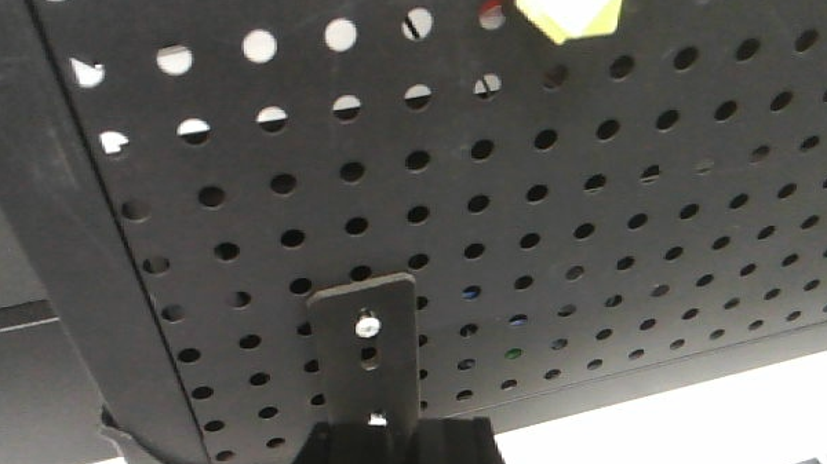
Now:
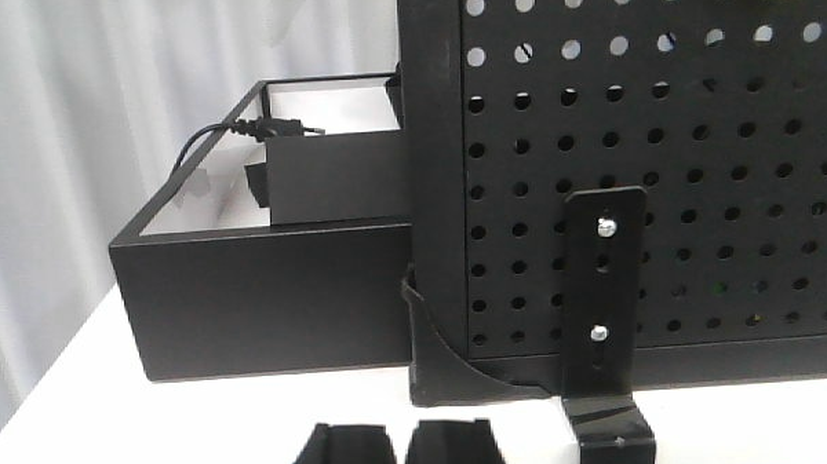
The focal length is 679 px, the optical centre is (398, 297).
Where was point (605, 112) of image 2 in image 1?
[342, 194]
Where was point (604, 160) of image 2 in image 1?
[351, 250]
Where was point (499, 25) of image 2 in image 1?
[140, 96]
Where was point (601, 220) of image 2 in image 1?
[359, 322]
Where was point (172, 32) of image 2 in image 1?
out of view
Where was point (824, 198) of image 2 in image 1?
[631, 252]
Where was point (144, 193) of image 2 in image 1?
out of view
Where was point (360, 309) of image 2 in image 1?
[62, 409]
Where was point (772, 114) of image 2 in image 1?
[568, 172]
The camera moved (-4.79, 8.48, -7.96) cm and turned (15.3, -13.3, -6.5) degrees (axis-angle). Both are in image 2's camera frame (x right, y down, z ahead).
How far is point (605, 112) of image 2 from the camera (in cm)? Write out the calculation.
Match in image 1: (342, 194)
Lens distortion: small
Without the rotation = (342, 194) rotated by (-15.3, 13.3, 6.5) degrees = (503, 380)
Parallax in y = 380 − 112 = 268 px
Pixels from centre = 380 − 297 = 83 px
Depth = (focal length × move down − pixels from centre × move ahead) / parallax = (679 × 8.48 − 83 × (-7.96)) / 268 = (5757.92 − (-660.68)) / 268 = 6418.6 / 268 = 24.0 cm
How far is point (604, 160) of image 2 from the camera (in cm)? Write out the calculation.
Match in image 1: (351, 250)
Lens distortion: small
Without the rotation = (351, 250) rotated by (-15.3, 13.3, 6.5) degrees = (506, 438)
Parallax in y = 438 − 160 = 278 px
Pixels from centre = 438 − 297 = 141 px
Depth = (focal length × move down − pixels from centre × move ahead) / parallax = (679 × 8.48 − 141 × (-7.96)) / 278 = (5757.92 − (-1122.36)) / 278 = 6880.28 / 278 = 24.7 cm
